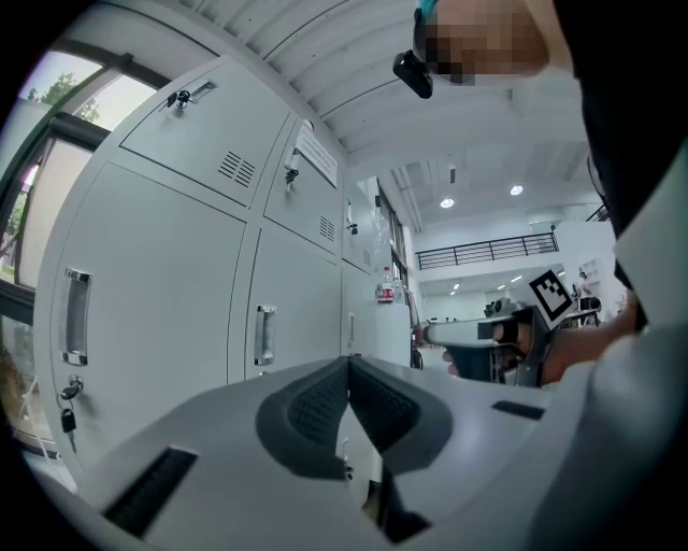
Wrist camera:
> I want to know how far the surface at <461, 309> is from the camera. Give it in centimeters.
565.1
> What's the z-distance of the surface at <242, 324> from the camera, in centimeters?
23.9
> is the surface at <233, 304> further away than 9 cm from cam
yes
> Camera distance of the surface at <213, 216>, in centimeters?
21.4
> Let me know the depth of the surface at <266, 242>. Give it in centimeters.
30.1
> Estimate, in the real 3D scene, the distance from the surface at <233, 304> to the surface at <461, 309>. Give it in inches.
291.8
